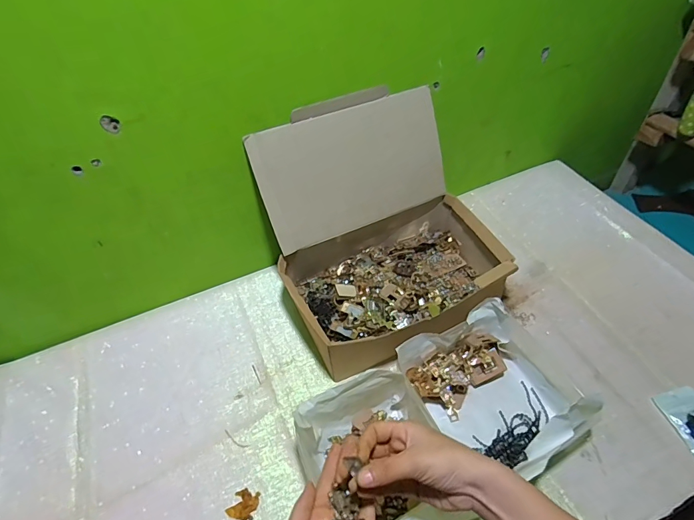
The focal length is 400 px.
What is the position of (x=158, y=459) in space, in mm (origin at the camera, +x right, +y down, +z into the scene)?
(-255, 271, 562)

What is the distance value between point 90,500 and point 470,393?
0.53 meters

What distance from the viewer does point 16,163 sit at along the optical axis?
48.4 centimetres

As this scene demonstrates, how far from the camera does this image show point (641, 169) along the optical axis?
3.590 feet

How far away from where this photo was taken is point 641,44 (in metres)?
0.82

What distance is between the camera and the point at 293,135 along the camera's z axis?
23.38 inches

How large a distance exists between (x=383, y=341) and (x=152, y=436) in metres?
0.35

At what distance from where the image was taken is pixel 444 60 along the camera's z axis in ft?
2.07

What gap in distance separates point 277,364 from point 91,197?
354 millimetres

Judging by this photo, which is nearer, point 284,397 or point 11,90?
point 11,90

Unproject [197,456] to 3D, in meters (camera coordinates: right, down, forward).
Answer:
(-0.202, 0.267, 0.560)

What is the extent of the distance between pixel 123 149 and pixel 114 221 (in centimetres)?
11.4

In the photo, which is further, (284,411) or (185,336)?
(185,336)

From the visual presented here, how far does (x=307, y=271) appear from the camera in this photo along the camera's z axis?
0.69 m

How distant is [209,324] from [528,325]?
536 millimetres

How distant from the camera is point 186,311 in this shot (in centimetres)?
71.3

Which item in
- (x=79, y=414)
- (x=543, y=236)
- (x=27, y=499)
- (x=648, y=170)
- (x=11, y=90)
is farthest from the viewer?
(x=648, y=170)

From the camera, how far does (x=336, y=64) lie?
1.853 feet

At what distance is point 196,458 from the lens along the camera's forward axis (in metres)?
0.56

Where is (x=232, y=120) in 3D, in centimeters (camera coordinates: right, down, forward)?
(-16.0, -19.7, 56.7)

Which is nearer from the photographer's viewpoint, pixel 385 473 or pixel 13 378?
pixel 385 473

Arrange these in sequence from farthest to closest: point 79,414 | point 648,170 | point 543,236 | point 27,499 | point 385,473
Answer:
point 648,170, point 543,236, point 79,414, point 27,499, point 385,473

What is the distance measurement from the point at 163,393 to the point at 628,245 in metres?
0.84
